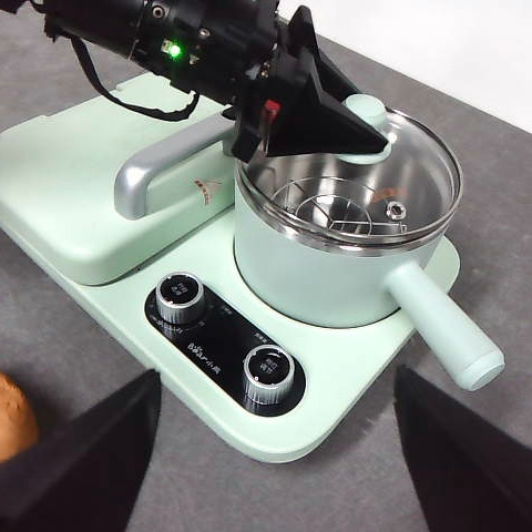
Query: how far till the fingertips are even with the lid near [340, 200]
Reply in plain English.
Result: Measured along the approach axis, the fingertips are short of the lid near [340, 200] by 289 millimetres.
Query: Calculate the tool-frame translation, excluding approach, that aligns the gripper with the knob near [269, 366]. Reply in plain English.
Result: To line the gripper up with the knob near [269, 366] in its own frame, it should move 5 millimetres to the left and 103 millimetres down.
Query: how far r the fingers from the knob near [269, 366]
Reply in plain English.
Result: Measured from the fingertips, the knob near [269, 366] is 197 millimetres away.
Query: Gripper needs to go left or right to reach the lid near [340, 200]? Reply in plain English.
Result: Relative to my fingers, the lid near [340, 200] is on my right.
